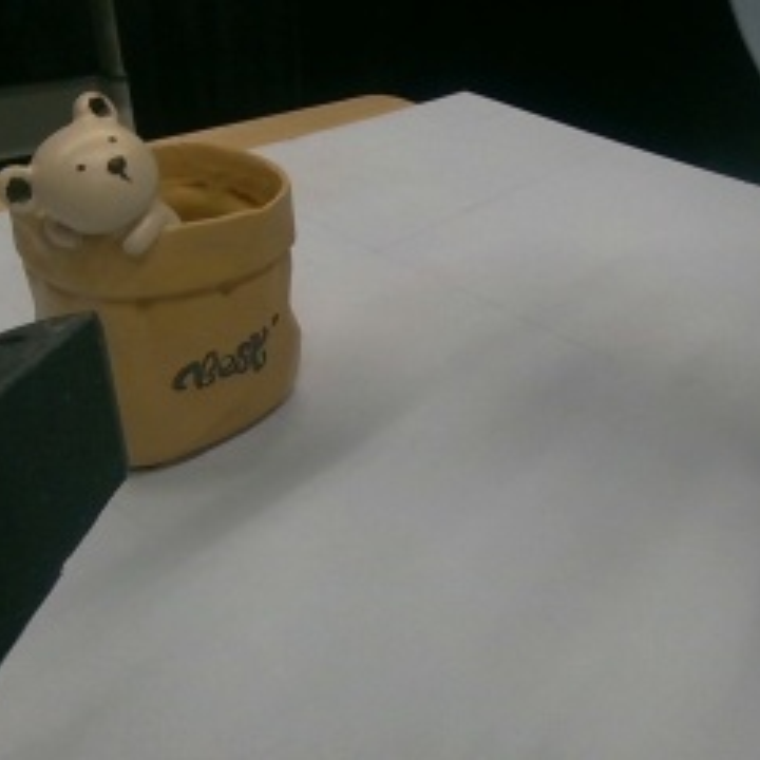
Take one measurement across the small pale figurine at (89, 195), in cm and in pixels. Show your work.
Actual span ≈ 3.3 cm
Opposite edges: (48, 236), (144, 144)
Span in pixels = √((144 − 48)² + (236 − 144)²) = 133 px
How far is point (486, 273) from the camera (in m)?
0.34
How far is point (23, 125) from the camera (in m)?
1.51
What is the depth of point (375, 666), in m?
0.17
